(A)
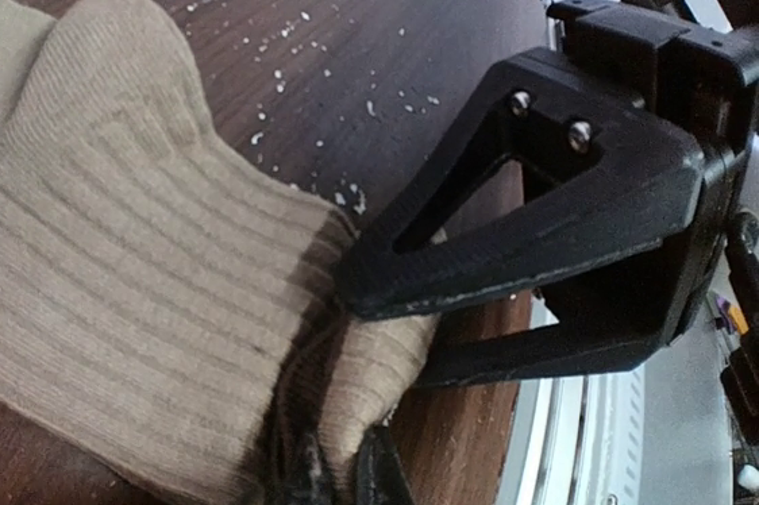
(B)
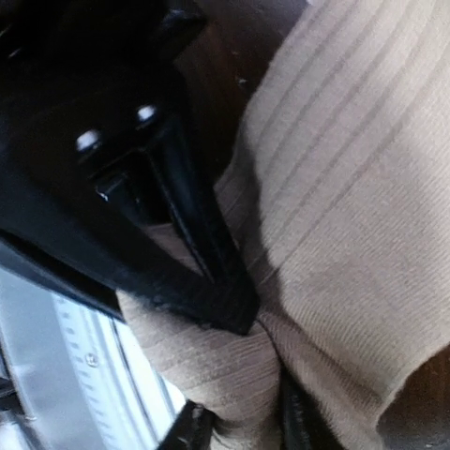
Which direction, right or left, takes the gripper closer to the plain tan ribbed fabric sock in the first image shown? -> left
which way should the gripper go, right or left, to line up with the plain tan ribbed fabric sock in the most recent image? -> right
